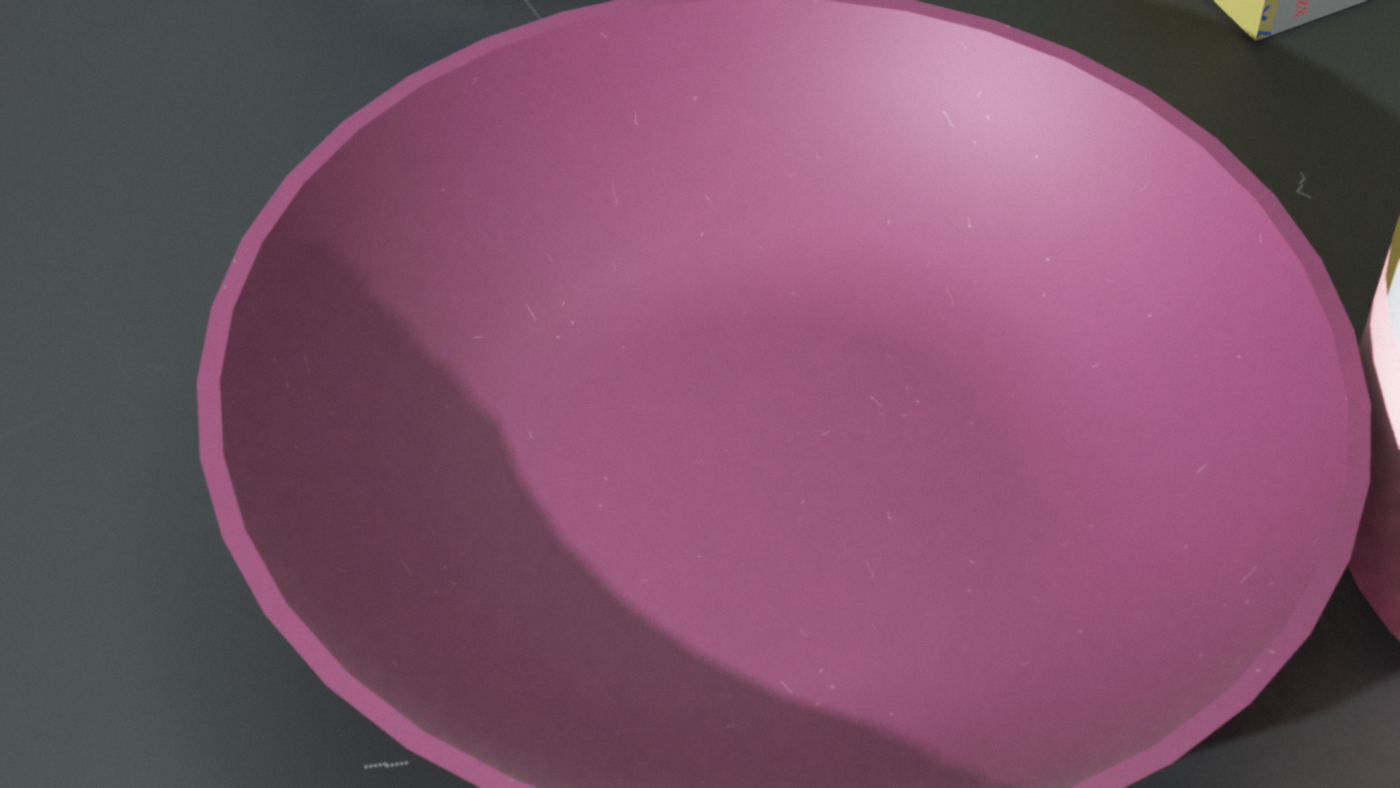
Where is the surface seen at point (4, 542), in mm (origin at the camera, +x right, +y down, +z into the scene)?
(-99, 21, 353)

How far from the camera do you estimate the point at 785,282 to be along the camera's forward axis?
38.5 centimetres

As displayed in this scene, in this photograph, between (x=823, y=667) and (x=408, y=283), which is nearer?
(x=823, y=667)

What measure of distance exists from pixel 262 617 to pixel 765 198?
0.10 metres

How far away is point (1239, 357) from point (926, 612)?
0.06 meters

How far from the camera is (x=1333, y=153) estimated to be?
412mm

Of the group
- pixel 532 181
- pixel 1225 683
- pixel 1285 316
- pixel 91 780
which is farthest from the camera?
pixel 532 181

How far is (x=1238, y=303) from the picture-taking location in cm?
35.6

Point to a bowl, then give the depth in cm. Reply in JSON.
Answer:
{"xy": [783, 408], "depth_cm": 36.7}

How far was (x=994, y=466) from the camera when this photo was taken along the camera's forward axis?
1.183 ft

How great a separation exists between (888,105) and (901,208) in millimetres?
16

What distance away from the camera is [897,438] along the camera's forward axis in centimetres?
36.4

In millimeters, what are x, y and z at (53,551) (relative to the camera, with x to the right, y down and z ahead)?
(-91, 22, 352)

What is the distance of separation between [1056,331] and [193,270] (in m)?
0.13

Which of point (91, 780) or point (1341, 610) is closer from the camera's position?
point (91, 780)

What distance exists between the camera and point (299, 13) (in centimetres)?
43.2

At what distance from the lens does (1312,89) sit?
42.3cm

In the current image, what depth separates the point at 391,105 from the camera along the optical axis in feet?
1.21
